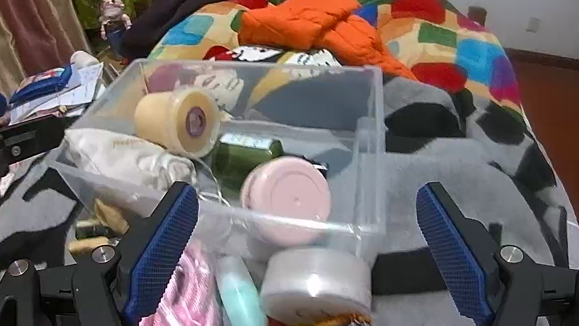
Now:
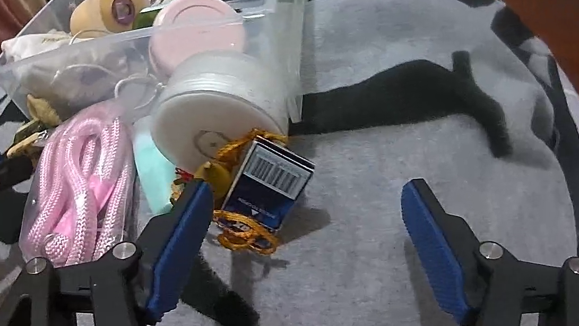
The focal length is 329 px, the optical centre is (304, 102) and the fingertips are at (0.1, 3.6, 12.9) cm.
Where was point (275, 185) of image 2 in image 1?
out of view
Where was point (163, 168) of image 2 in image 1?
[251, 310]
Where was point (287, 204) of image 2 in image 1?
out of view
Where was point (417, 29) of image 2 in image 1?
[465, 199]
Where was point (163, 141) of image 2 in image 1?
[267, 306]
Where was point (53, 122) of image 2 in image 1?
[123, 231]
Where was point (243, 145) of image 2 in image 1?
[342, 325]
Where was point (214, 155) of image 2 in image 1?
[312, 322]
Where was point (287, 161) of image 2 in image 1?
out of view
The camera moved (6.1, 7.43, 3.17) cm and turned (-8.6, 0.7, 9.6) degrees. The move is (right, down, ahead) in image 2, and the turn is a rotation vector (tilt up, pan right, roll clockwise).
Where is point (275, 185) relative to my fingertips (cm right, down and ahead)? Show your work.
In image 1: out of view, so can't triangulate
Estimated depth: about 13.2 cm
Right of the camera = (x - centre x) * depth / focal length = (275 - 304) * 13.2 / 329 = -1.2 cm
Down from the camera = (y - centre y) * depth / focal length = (185 - 102) * 13.2 / 329 = 3.3 cm
Offset = (right, down, depth) - fingertips = (-1.2, 3.3, 13.2) - (0.1, 3.6, 12.9) = (-1.3, -0.3, 0.3) cm
Between the fingers? yes
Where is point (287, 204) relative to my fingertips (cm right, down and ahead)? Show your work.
In image 1: out of view, so can't triangulate
Estimated depth: about 13.4 cm
Right of the camera = (x - centre x) * depth / focal length = (287 - 304) * 13.4 / 329 = -0.7 cm
Down from the camera = (y - centre y) * depth / focal length = (204 - 102) * 13.4 / 329 = 4.2 cm
Offset = (right, down, depth) - fingertips = (-0.7, 4.2, 13.4) - (0.1, 3.6, 12.9) = (-0.8, 0.6, 0.5) cm
Between the fingers? yes
